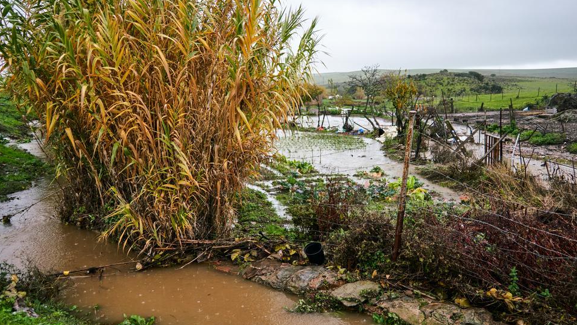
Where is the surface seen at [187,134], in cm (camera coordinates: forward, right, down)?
(492, -134, -37)

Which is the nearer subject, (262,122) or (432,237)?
(432,237)

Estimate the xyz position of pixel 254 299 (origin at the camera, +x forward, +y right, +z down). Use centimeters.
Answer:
(463, -42, 170)

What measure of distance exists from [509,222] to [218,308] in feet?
11.9

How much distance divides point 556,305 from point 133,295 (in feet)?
15.4

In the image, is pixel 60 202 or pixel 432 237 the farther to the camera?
pixel 60 202

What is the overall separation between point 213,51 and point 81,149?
238 centimetres

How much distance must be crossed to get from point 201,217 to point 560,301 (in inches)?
172

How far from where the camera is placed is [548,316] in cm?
340

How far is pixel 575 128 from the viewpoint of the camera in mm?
17258

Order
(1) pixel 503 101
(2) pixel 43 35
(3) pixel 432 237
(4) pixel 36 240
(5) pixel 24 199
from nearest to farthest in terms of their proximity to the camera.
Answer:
(3) pixel 432 237 → (2) pixel 43 35 → (4) pixel 36 240 → (5) pixel 24 199 → (1) pixel 503 101

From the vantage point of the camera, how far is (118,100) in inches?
189

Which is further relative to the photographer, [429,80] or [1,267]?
[429,80]

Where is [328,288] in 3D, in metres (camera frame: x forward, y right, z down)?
(4.56, 0.49, 1.55)

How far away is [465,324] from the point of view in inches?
146

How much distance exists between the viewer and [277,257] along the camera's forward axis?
17.6 ft

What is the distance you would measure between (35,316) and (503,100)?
40.0m

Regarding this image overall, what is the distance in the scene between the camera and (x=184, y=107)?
488 centimetres

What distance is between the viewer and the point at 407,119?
52.1ft

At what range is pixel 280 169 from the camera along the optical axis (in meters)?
11.8

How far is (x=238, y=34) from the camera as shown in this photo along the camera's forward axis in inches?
180

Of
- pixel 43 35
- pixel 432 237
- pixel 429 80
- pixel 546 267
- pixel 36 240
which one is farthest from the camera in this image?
pixel 429 80

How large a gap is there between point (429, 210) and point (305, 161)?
8035mm
